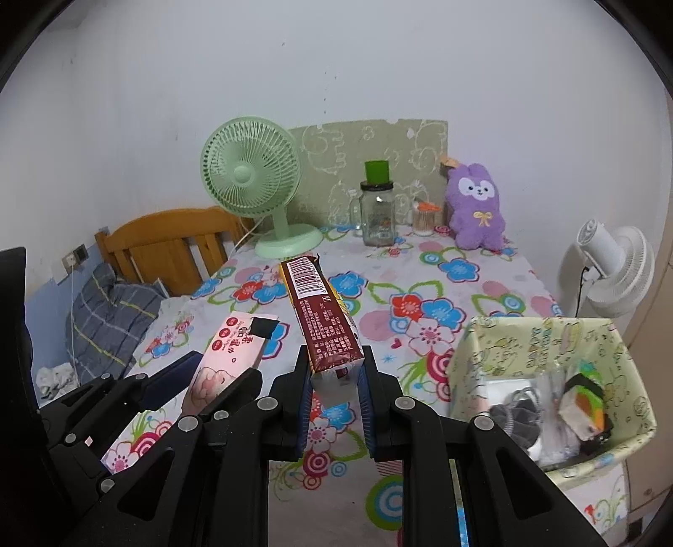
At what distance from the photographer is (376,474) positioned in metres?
0.192

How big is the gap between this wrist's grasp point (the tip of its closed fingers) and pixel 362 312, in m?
0.261

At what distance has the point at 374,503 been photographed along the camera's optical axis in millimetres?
167

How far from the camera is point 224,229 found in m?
0.732

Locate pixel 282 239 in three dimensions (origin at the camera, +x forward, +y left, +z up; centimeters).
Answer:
(61.4, 12.7, 12.0)

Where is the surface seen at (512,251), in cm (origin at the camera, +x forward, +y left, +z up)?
(48.7, -40.8, 8.4)

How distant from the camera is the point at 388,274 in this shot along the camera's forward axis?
46.6 cm

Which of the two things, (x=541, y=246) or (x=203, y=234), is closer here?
(x=541, y=246)

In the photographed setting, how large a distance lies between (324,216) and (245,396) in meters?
0.633

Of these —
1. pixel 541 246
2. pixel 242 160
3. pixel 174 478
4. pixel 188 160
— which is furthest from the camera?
pixel 188 160

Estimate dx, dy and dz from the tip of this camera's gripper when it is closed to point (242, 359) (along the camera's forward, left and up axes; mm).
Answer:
(16, 56, -6)

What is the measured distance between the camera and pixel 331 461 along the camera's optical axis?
20.9cm

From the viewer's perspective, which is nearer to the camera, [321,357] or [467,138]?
[321,357]

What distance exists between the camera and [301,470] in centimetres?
20.3

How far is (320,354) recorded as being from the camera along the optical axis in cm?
10.0

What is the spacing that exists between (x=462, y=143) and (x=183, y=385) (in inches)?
27.40

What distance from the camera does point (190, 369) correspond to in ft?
0.458

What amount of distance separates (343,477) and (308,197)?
64.6cm

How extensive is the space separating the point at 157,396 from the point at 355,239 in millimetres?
551

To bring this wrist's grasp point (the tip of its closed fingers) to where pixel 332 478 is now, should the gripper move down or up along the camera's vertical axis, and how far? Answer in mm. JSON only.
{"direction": "down", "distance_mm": 139}

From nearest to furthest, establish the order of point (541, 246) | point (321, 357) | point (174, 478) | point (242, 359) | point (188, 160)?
point (174, 478), point (321, 357), point (242, 359), point (541, 246), point (188, 160)

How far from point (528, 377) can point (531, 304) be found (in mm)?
185

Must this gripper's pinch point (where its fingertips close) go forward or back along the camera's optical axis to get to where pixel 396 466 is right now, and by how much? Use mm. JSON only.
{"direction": "forward", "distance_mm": 66}

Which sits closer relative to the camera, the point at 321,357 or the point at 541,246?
the point at 321,357

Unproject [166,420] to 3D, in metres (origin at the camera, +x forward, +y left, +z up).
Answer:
(0.249, 0.215, -0.168)

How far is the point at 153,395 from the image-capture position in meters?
0.107

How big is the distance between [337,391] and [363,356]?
0.024 meters
